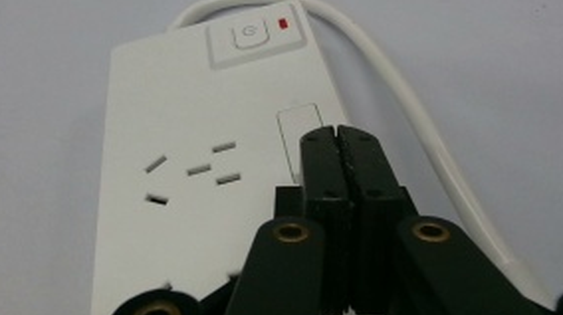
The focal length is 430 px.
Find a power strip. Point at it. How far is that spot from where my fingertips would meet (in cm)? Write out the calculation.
Where the fingertips would meet: pixel (332, 159), depth ≈ 11.2 cm
Power strip: pixel (221, 90), depth ≈ 15.9 cm
Ahead = object depth - fingertip depth = 15.9 - 11.2 = 4.7 cm
Right of the fingertips ≈ -3.7 cm
Down from the fingertips ≈ -2.3 cm
Distance = sqrt(ahead^2 + right^2 + down^2) = sqrt(4.7^2 + (-3.7)^2 + (-2.3)^2) = 6.4 cm
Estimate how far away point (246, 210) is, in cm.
12.7
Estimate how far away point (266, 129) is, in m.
0.144
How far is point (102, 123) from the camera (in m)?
0.192
